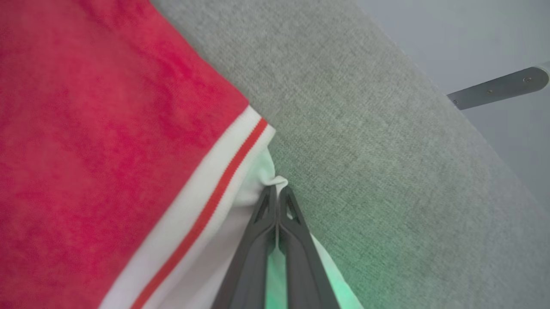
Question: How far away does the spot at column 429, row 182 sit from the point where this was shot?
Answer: 4.3 in.

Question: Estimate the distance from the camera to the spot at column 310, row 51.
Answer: 3.9 in.

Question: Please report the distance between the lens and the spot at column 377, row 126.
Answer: 4.1 in.

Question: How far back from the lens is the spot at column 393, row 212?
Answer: 4.0 in.

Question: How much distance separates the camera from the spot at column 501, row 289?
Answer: 4.8 in.

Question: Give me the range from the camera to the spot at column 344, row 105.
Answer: 4.0 in.

